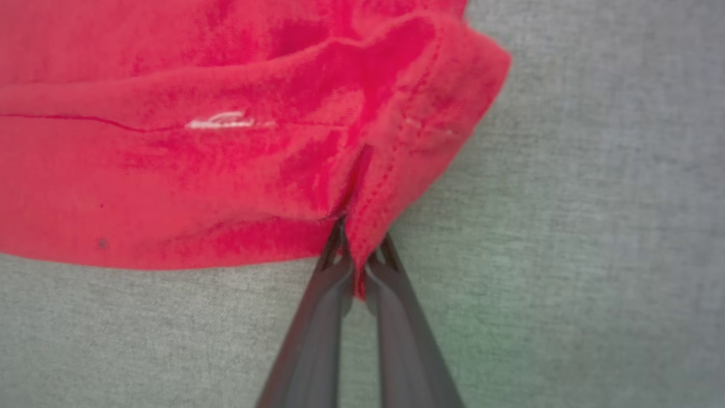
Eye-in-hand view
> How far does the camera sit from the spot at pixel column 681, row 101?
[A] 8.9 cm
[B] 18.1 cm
A
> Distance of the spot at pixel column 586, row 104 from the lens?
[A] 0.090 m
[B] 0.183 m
A
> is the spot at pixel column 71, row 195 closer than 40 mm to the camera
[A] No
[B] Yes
A
